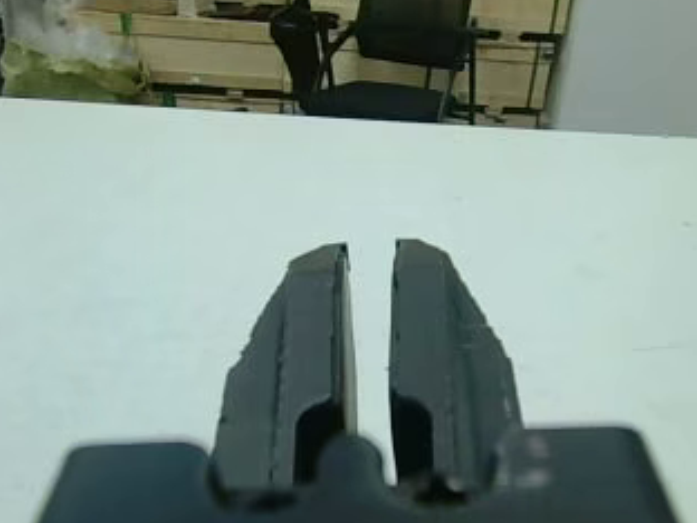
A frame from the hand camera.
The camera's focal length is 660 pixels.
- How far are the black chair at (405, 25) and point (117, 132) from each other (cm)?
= 179.5
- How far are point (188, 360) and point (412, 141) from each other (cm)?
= 35.3
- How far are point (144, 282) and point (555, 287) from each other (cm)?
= 20.0
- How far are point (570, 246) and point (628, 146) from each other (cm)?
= 25.3
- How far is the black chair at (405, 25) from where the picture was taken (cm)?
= 216.8
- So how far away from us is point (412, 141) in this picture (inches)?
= 22.1
